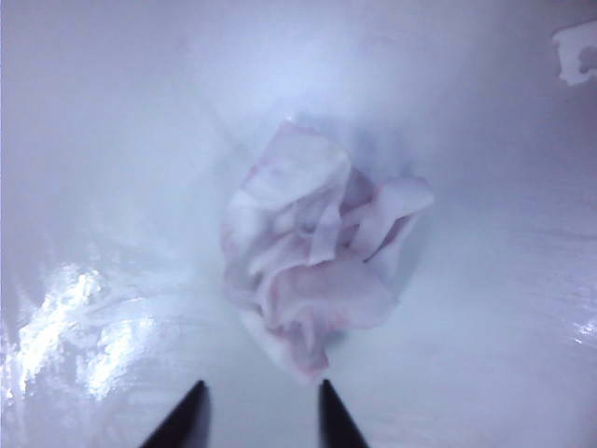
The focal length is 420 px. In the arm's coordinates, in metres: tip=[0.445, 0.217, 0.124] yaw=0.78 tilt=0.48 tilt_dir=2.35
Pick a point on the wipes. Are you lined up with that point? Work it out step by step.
Wipes: at (312, 270)
Going straight down, the gripper lands at: (286, 293)
Offset right in the image ≈ 0.011 m
Offset up in the image ≈ 0.011 m
Image right, in the arm's axes = (cos(yaw), sin(yaw)) = (cos(0.78), sin(0.78)) = (0.711, 0.703)
Image up, in the arm's axes = (-sin(yaw), cos(yaw)) = (-0.703, 0.711)
Move = offset right × image right + offset up × image up = 0.011 × (0.711, 0.703) + 0.011 × (-0.703, 0.711) = (0.000, 0.016) m
Goal = tip + move = (0.445, 0.217) + (0.000, 0.016) = (0.445, 0.233) m
Length of the move = √(0.000² + 0.016²) = 0.016 m
Lined up (within 0.02 m)? 0.016 < 0.02, so yes
